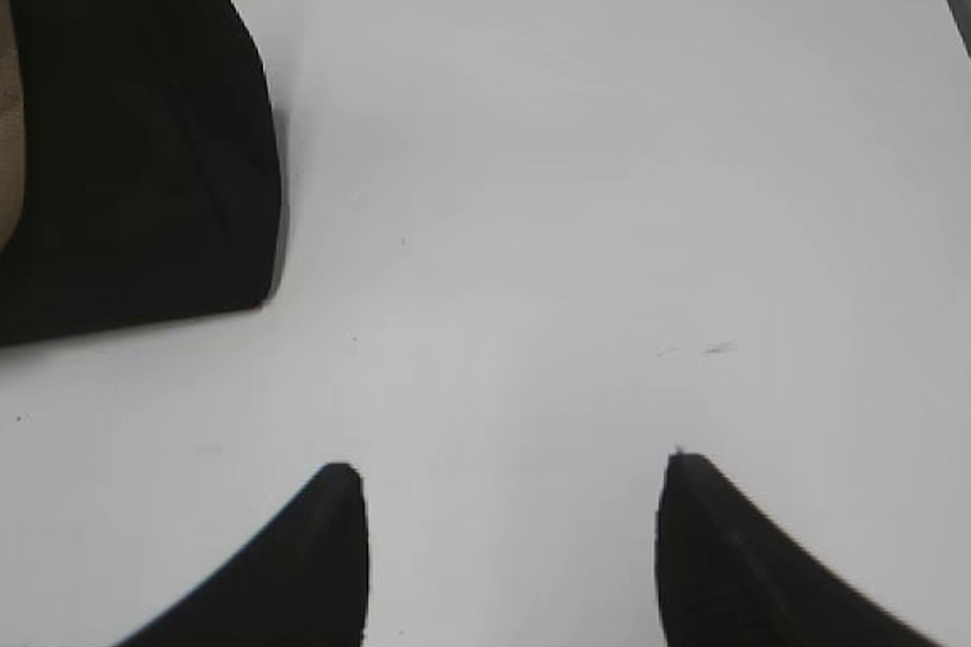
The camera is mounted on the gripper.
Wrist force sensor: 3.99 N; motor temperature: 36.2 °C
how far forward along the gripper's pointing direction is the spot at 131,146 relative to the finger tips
26.4 cm
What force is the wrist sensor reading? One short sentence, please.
The wrist force sensor reads 3.99 N.
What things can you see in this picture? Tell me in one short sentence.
I can see a pale, lightly marked surface, a black object with a tan part beside it, and two dark gripper fingers.
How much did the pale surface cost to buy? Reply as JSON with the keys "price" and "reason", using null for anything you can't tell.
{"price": null, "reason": "The photo can't show what the surface cost."}
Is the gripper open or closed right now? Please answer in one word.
Open
